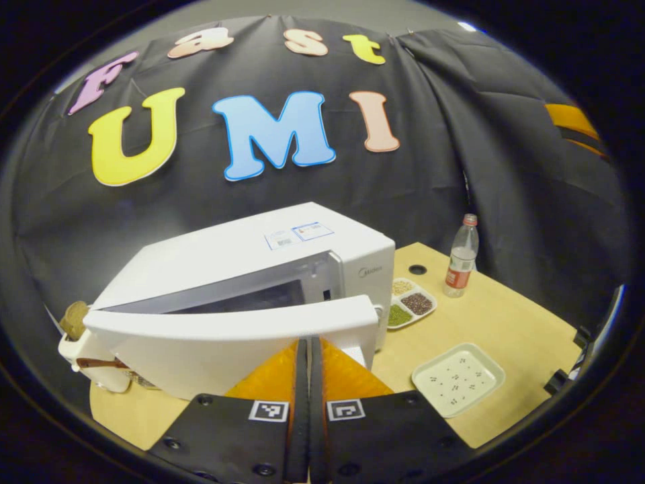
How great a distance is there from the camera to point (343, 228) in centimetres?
31.5

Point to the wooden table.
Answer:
(483, 323)

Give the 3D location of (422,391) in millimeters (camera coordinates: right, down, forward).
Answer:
(179, 286, 249)

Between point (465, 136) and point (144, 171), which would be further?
point (465, 136)

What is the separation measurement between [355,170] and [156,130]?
667 millimetres

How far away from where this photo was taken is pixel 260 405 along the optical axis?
0.190ft

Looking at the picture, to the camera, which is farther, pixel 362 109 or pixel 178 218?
pixel 362 109

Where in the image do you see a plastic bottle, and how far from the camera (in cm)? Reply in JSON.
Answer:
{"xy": [461, 255], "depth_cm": 42.4}

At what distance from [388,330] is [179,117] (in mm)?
838

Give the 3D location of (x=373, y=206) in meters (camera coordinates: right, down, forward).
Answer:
(0.190, -0.150, 0.763)

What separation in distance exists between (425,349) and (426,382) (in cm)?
9.0

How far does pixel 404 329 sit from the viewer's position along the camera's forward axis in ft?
1.366

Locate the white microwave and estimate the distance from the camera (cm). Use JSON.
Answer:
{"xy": [254, 249], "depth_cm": 28.0}

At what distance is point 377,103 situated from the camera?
63.3 centimetres

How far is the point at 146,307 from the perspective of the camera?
176 mm

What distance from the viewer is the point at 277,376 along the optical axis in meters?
0.089

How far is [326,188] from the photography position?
27.03 inches

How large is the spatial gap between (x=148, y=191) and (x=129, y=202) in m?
0.073

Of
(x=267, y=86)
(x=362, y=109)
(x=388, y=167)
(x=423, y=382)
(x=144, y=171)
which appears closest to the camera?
(x=423, y=382)

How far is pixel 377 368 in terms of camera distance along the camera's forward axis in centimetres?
33.1
